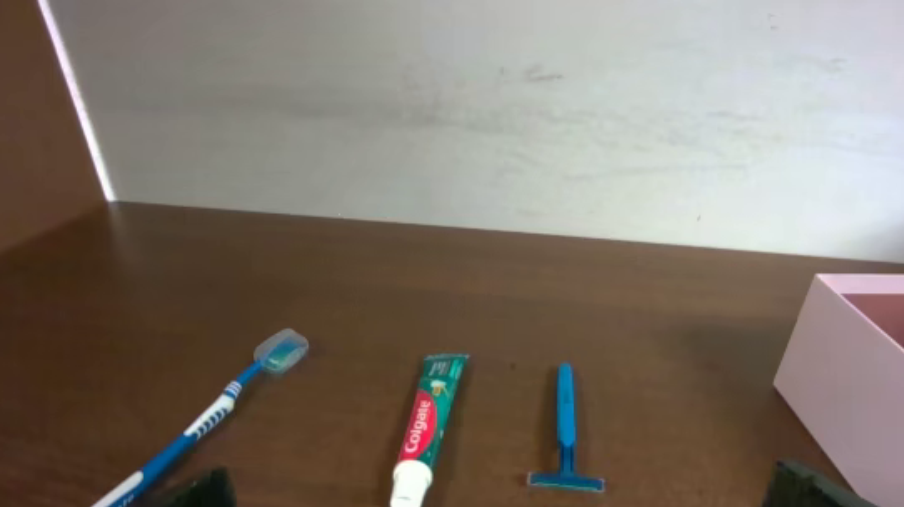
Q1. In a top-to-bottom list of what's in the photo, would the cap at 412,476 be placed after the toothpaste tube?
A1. Yes

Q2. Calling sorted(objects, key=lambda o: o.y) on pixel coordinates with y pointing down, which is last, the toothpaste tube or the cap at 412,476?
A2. The cap

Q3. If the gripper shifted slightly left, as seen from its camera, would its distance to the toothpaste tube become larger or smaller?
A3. Smaller

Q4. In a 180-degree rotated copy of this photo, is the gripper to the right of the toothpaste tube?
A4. No

